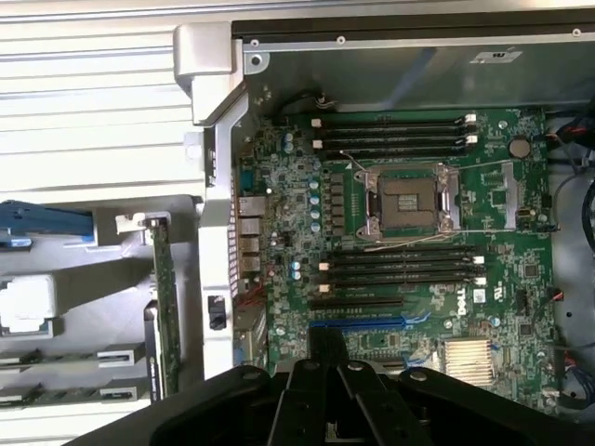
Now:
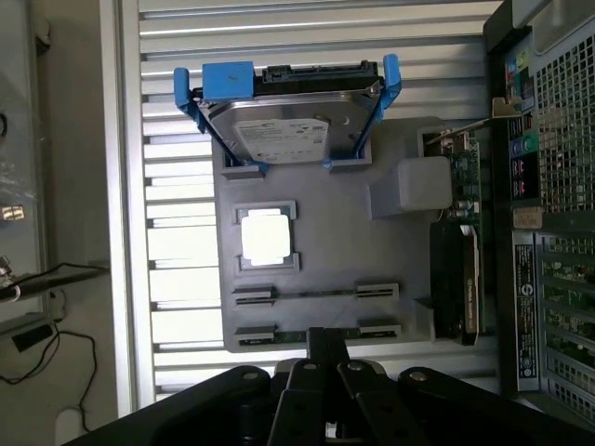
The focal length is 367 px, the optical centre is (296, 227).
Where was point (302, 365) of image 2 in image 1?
on the gripper
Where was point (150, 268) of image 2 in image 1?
out of view
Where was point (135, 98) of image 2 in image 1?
out of view
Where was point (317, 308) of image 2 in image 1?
[76, 368]
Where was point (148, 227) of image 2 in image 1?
out of view
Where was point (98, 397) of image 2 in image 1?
hidden
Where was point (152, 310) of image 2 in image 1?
out of view
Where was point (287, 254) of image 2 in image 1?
[41, 322]
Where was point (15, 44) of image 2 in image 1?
out of view
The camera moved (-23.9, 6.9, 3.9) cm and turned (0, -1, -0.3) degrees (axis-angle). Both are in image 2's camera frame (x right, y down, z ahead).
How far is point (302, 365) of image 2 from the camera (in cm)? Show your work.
Same point in image 1: it moves with the camera, so can't triangulate
Estimated depth ≈ 10.9 cm
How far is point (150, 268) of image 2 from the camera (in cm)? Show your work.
Same point in image 1: out of view, so can't triangulate
Estimated depth ≈ 35.2 cm
